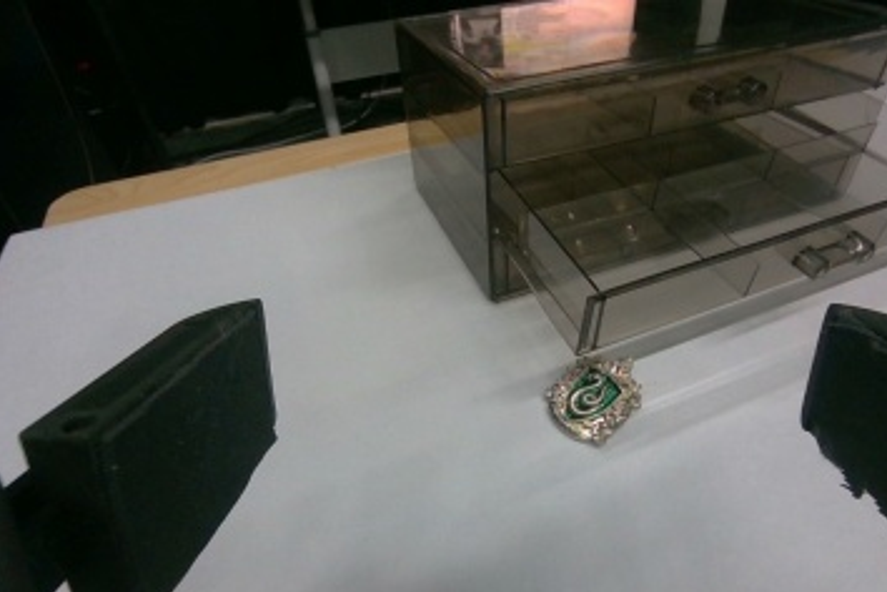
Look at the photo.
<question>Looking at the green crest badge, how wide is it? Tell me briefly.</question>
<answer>My estimate is 3.8 centimetres.</answer>
